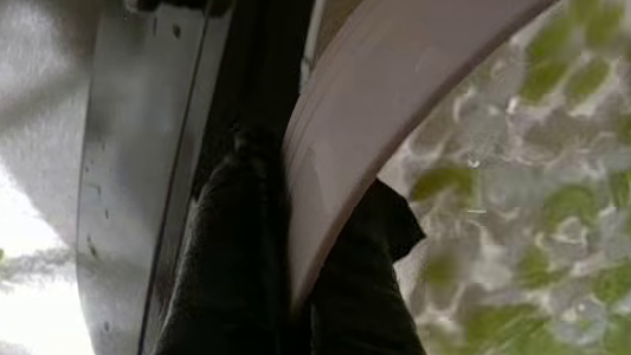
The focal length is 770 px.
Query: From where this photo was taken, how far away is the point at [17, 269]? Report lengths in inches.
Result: 13.8 inches
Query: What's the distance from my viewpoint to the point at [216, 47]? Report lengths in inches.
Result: 5.9 inches
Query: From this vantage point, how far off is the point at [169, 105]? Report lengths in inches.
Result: 6.6 inches
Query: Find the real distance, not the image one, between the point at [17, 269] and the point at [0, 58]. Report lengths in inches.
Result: 4.1 inches
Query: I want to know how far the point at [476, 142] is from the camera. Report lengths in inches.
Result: 6.2 inches
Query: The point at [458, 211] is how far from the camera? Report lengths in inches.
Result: 6.5 inches
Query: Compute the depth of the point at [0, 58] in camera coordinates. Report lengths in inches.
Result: 11.9 inches
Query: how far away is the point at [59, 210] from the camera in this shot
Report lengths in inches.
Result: 13.6 inches
